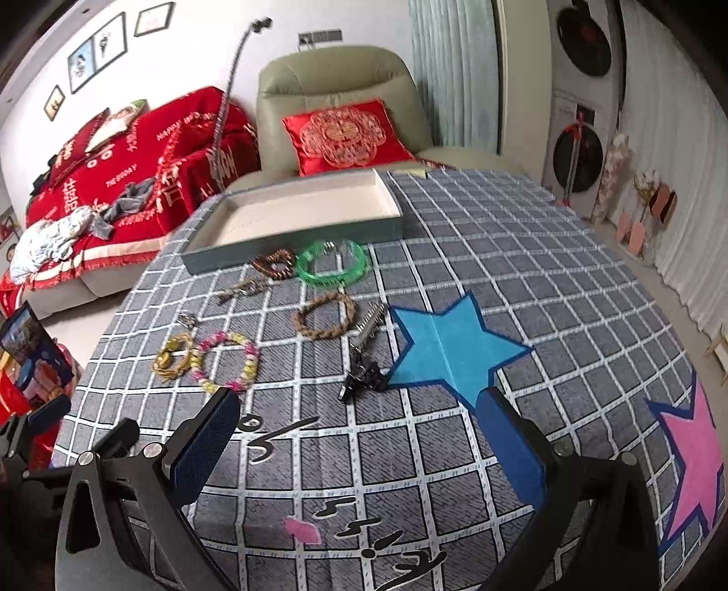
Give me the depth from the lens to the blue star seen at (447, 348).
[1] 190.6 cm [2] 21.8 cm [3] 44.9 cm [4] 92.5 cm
[2] 21.8 cm
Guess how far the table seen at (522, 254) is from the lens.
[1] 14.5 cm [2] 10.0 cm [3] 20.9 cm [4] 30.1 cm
[4] 30.1 cm
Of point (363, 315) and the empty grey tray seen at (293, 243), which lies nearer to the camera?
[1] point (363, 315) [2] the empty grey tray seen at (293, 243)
[1] point (363, 315)
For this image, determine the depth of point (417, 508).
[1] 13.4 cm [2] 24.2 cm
[1] 13.4 cm
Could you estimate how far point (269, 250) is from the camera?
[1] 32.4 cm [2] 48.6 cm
[1] 32.4 cm
